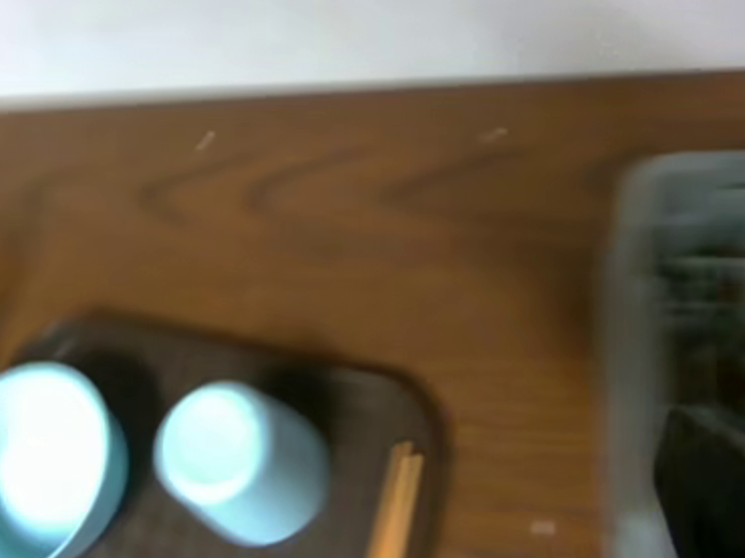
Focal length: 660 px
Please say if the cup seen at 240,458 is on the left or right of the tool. left
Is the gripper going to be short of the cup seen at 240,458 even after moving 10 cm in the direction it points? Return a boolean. true
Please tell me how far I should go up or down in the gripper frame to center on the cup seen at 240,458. down 15.2 cm
